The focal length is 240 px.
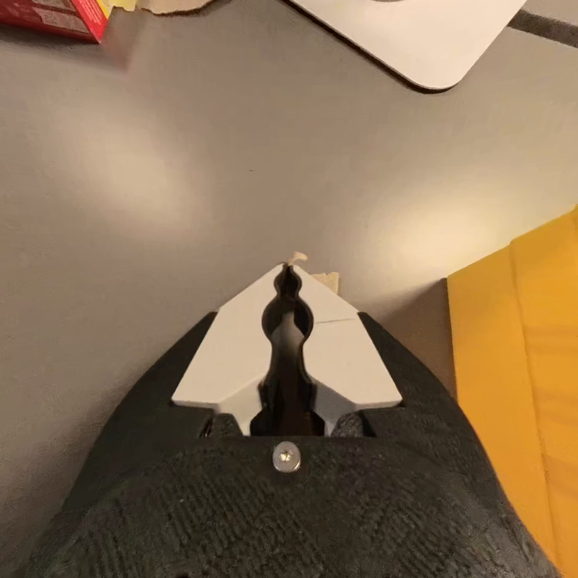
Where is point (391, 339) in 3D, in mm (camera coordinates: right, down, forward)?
(35, 17, 83)

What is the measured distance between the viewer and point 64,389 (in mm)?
136

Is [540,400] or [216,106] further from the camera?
[216,106]

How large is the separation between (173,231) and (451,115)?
221 mm

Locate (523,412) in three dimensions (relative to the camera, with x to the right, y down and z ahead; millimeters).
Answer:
(98, 51, 101)

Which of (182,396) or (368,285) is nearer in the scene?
(182,396)

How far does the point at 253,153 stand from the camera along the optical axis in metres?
0.170

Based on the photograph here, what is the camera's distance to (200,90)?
17.8cm

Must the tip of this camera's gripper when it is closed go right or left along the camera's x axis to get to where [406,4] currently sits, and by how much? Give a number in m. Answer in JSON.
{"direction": "right", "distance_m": 0.096}

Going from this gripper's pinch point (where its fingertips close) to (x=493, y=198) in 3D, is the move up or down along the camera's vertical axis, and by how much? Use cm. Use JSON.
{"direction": "up", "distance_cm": 5.0}

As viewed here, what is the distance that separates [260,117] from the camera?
0.176 m

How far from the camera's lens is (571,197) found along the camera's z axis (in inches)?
6.89

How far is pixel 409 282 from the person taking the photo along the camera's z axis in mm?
158

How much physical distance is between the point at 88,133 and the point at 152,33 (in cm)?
9.6

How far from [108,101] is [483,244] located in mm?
280

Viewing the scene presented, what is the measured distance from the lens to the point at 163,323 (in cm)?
14.5

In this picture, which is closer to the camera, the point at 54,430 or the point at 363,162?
the point at 54,430

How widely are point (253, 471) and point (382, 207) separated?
167 mm

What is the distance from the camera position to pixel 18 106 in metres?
0.168

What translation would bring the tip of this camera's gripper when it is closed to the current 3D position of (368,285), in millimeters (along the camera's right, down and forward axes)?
(52, 11, 3)

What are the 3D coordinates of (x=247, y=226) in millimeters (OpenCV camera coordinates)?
(-27, -41, 160)

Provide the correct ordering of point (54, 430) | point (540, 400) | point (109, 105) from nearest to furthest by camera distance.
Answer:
point (540, 400) < point (54, 430) < point (109, 105)

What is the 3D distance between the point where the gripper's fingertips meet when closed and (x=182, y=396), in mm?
101

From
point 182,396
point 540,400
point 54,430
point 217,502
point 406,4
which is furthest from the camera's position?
point 406,4

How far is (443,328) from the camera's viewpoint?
153 mm

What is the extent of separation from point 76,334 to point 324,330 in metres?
0.147
